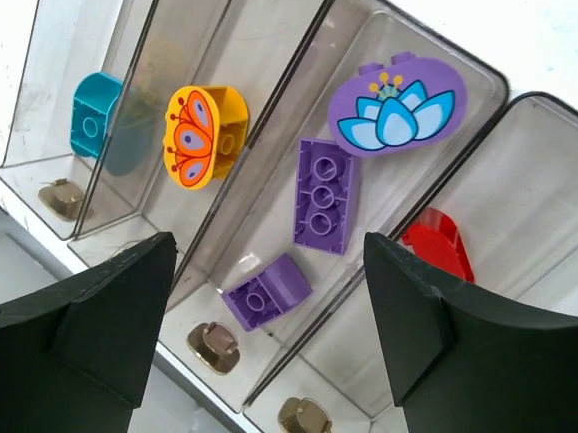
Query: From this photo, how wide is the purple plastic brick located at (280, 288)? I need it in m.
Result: 0.031
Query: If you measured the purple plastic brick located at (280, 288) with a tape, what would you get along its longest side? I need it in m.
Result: 0.054
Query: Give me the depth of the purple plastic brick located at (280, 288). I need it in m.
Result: 0.246
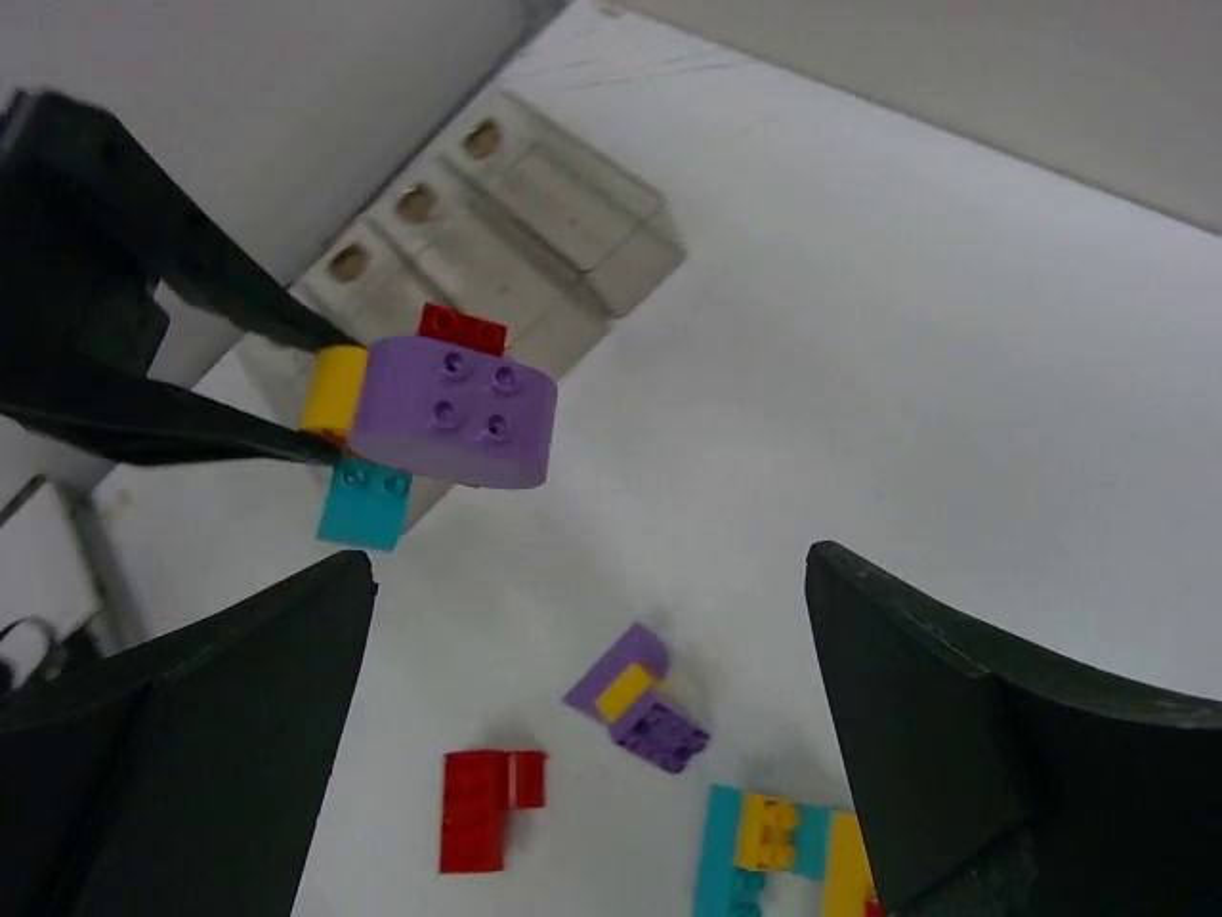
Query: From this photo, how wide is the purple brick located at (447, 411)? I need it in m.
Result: 0.057
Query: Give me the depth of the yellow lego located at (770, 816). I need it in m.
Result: 0.344
